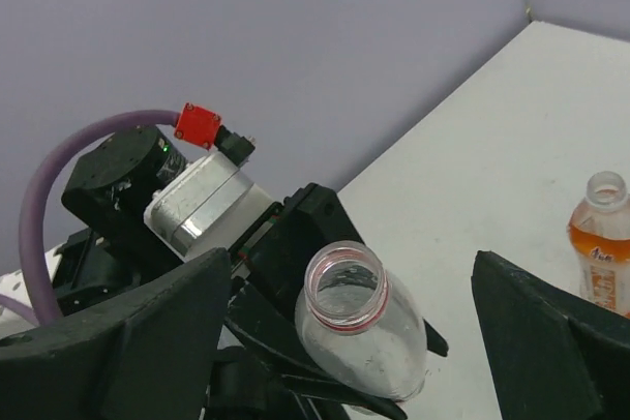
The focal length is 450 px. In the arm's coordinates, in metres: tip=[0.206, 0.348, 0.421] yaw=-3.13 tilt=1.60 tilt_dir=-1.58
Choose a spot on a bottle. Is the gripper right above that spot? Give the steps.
Bottle: at (608, 228)
Spot straight below the gripper: (381, 292)
Gap right in the image ≈ 0.116 m
Gap up in the image ≈ 0.140 m
Image right, in the arm's axes = (cos(yaw), sin(yaw)) = (cos(-3.13), sin(-3.13)) = (-1.000, -0.012)
Image up, in the arm's axes = (-sin(yaw), cos(yaw)) = (0.012, -1.000)
Move = gap right × image right + gap up × image up = 0.116 × (-1.000, -0.012) + 0.140 × (0.012, -1.000) = (-0.114, -0.141) m
Target = tip + move = (0.206, 0.348) + (-0.114, -0.141) = (0.092, 0.207) m
Distance to move = √((-0.114)² + (-0.141)²) = 0.181 m
Lined up (within 0.02 m)? 0.181 ≥ 0.02, so no
